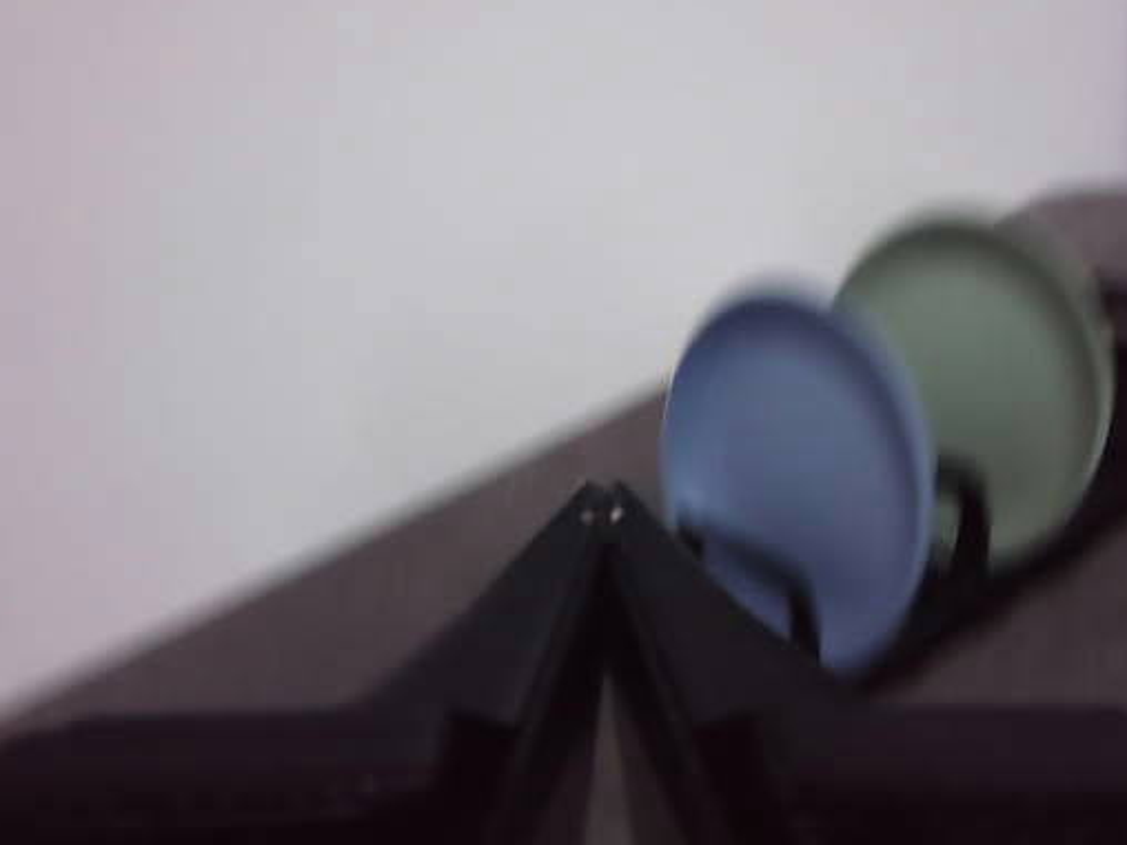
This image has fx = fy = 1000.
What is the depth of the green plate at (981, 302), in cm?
52.7
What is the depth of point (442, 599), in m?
0.681
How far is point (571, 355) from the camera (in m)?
0.863
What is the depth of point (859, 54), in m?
0.957
